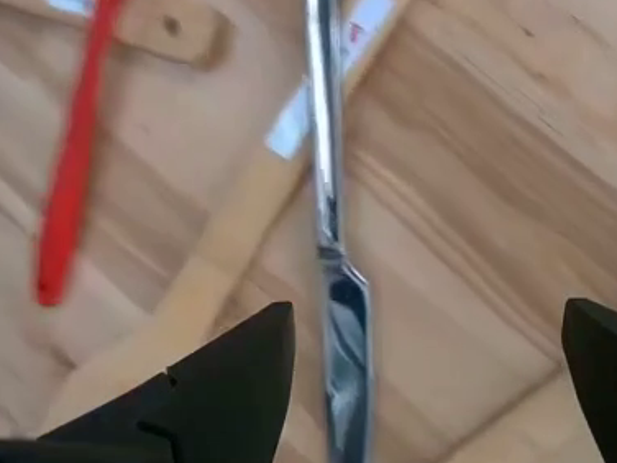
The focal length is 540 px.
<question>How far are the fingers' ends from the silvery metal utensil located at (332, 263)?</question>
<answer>roughly 103 mm</answer>
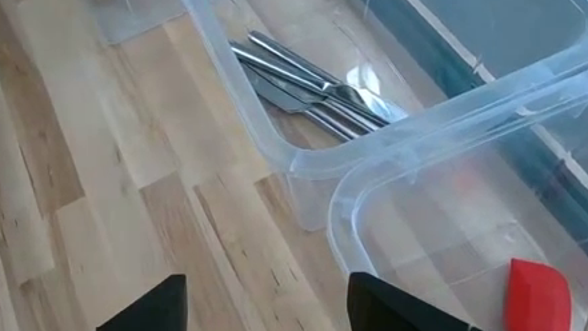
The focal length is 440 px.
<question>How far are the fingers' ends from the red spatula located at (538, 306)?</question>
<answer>roughly 268 mm</answer>
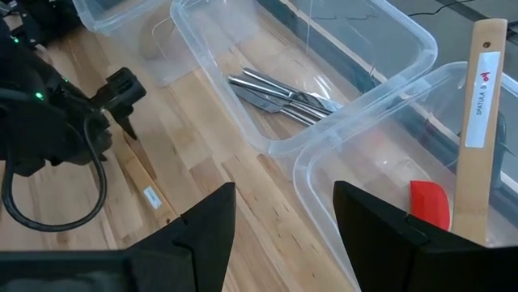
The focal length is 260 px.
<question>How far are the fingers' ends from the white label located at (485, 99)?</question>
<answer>roughly 192 mm</answer>
